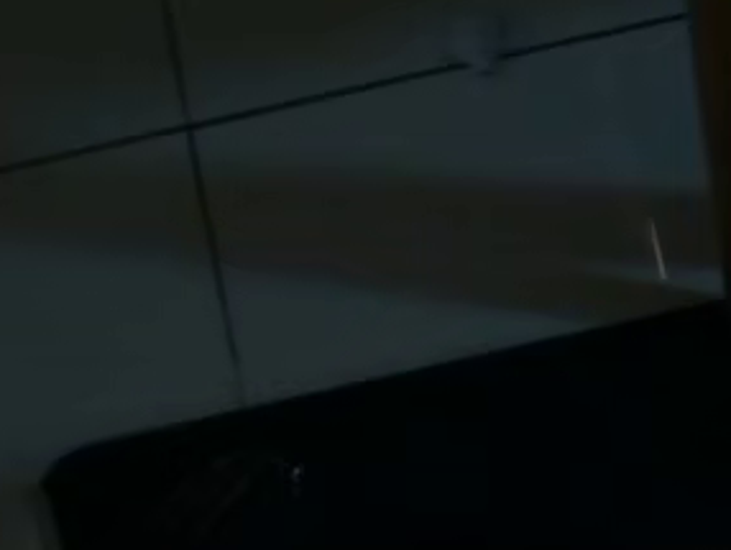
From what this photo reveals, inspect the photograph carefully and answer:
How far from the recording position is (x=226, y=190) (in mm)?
680

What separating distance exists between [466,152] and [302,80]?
0.377ft

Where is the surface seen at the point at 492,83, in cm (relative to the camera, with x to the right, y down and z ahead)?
(8.1, -12.1, 66.1)

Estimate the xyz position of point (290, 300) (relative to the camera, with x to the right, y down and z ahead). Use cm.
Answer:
(-4.5, 1.6, 66.3)

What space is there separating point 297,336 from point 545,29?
248mm

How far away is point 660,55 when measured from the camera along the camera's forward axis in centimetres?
64.5

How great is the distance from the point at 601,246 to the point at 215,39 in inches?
11.07

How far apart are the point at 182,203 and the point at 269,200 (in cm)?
5.6

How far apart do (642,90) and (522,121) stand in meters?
0.078

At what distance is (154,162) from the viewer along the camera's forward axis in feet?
2.267

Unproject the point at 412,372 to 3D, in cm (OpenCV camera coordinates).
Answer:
(3.1, 6.0, 64.4)

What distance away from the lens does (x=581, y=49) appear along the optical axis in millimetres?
654

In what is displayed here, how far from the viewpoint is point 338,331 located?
2.149 feet

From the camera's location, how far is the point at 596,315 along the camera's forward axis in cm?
63.0

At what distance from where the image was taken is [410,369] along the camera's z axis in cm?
64.4

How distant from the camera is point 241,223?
0.675 meters

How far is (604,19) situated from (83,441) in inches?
16.53

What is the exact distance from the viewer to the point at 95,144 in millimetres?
700
